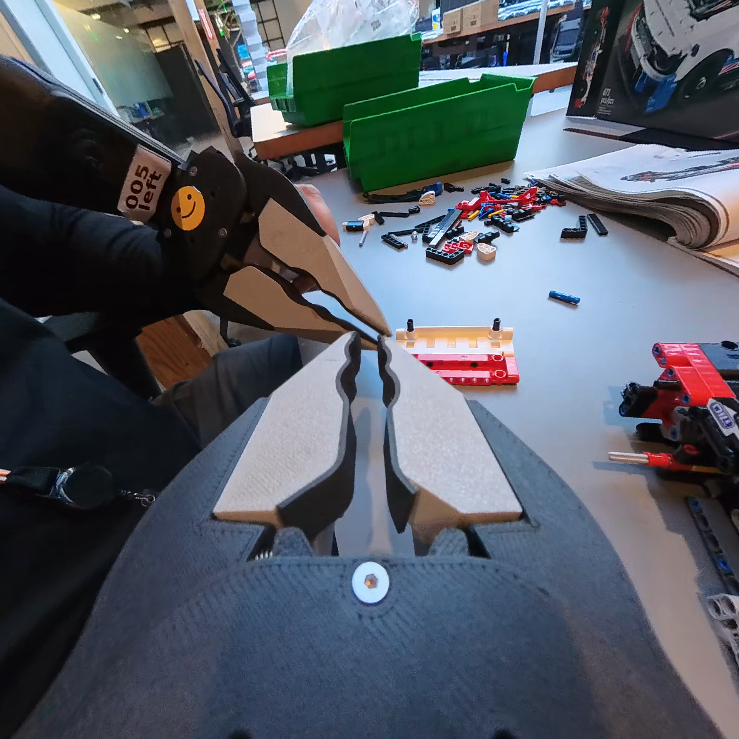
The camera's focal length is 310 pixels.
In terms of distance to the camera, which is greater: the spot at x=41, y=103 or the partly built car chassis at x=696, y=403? The partly built car chassis at x=696, y=403.
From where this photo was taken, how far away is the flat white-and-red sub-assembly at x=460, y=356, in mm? 225 mm.
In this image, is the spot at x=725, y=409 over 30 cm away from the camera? No.
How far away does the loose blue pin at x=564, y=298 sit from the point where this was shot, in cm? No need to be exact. 26 cm.
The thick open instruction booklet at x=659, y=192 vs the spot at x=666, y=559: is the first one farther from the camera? Yes.
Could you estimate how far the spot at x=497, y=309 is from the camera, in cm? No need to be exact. 27 cm.
